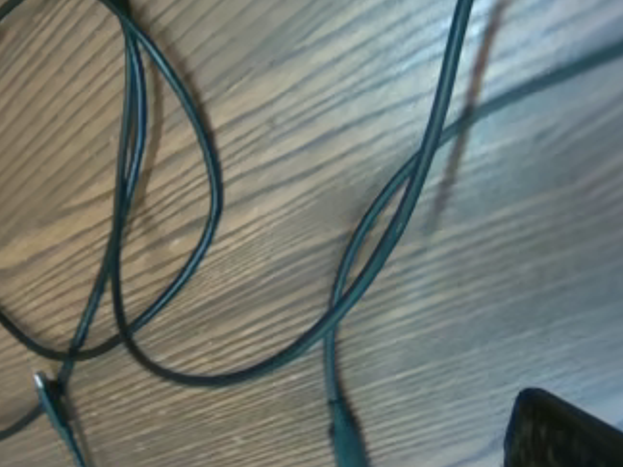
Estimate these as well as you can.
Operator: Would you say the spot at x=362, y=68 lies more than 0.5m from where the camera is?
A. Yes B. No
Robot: B.
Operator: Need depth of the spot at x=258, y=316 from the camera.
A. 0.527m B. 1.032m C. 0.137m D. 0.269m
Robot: D.
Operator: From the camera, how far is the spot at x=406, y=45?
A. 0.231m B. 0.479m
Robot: A.
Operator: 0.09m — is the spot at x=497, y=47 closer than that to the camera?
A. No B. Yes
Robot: A.
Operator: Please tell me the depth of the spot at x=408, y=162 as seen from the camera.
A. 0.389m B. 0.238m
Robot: B.
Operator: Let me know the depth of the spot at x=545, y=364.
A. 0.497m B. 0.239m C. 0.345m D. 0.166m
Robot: B.
